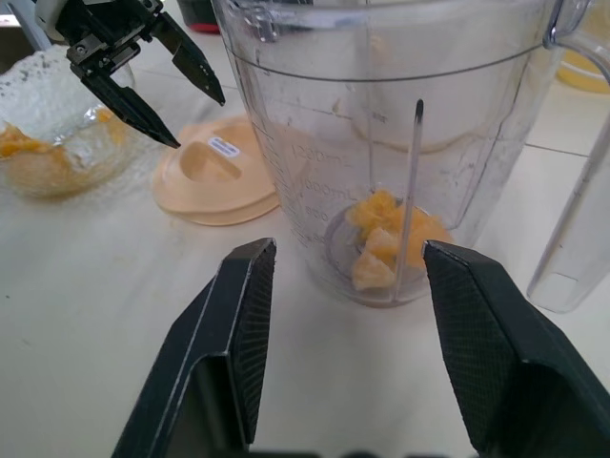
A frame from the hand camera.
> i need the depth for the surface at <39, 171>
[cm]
31.8 cm
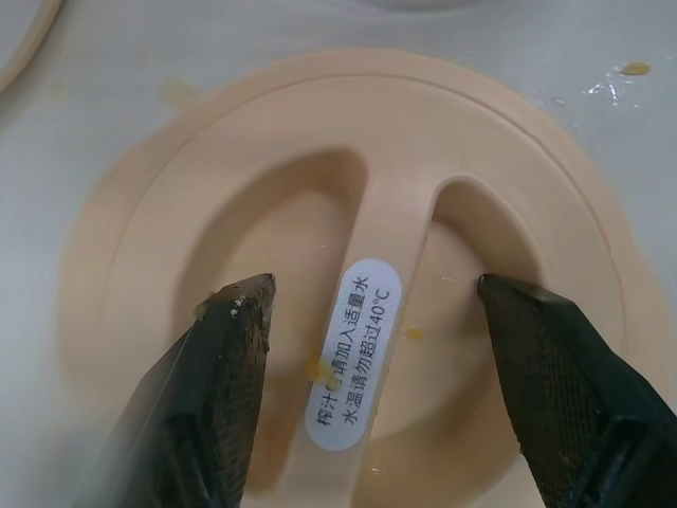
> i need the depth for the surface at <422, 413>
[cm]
10.4 cm
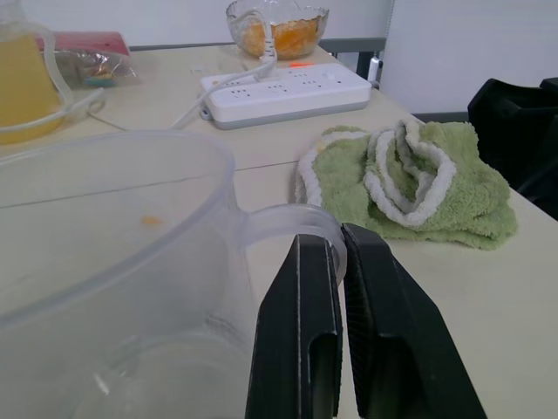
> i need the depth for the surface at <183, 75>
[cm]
46.8 cm
